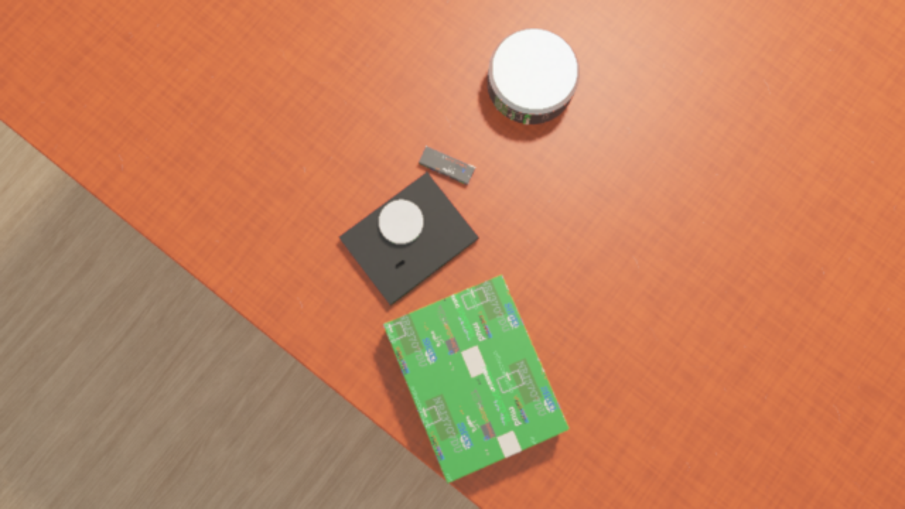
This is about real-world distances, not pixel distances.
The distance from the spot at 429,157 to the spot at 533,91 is 11.4 centimetres.
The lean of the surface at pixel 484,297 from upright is 90 deg.
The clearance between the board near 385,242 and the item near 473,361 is 1.6 centimetres.
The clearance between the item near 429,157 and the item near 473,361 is 9.4 centimetres.
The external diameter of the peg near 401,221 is 4.0 centimetres.
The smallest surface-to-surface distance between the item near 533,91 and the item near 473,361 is 15.2 centimetres.
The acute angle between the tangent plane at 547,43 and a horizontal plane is 1 deg.
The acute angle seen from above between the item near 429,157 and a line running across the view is 25 deg.
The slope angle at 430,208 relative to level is 1 deg.
